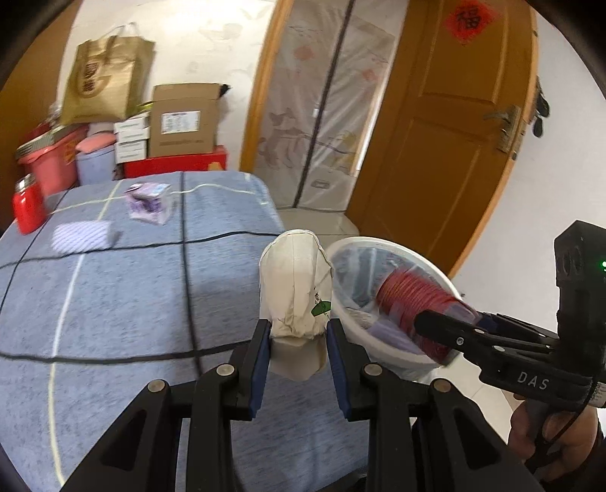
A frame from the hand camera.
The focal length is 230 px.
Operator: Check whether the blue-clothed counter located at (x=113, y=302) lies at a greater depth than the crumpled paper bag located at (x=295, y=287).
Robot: yes
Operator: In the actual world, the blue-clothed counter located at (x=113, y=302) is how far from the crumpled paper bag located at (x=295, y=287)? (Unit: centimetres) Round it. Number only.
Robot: 20
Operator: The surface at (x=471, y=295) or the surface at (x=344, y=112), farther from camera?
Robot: surface at (x=344, y=112)
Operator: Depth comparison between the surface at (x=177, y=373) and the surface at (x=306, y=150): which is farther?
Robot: surface at (x=306, y=150)
